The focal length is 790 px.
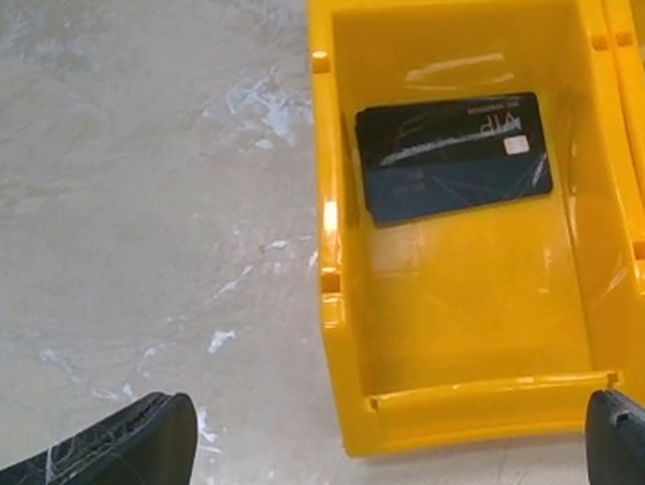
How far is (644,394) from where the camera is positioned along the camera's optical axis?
286 millimetres

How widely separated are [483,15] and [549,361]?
0.150m

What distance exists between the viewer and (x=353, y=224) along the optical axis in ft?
1.027

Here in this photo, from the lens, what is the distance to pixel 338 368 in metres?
0.282

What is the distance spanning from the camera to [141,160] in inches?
15.60

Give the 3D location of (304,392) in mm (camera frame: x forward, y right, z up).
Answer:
(345, -7, -66)

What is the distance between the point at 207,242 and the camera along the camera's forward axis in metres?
0.376

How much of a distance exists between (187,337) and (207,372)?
19mm

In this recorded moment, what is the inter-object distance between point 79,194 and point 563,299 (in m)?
0.233

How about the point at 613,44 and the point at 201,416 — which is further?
the point at 201,416

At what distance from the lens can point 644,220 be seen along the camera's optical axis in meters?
0.272

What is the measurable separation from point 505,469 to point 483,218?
114 mm

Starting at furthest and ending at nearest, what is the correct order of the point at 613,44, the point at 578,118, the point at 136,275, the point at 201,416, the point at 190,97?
1. the point at 190,97
2. the point at 136,275
3. the point at 201,416
4. the point at 578,118
5. the point at 613,44

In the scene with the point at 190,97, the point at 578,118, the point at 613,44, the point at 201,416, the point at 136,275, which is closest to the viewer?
the point at 613,44

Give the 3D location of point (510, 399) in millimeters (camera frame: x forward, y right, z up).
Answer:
(291, 72, -60)

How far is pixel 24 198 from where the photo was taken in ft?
1.298

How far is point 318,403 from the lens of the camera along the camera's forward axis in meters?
0.343

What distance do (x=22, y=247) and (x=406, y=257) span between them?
0.588 ft

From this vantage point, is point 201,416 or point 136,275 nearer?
point 201,416

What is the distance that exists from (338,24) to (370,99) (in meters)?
0.058

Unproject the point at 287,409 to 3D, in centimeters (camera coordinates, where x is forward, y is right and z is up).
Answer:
(34.3, -1.4, -7.2)

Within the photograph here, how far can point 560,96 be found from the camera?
0.360 meters

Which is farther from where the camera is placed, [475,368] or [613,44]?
[475,368]
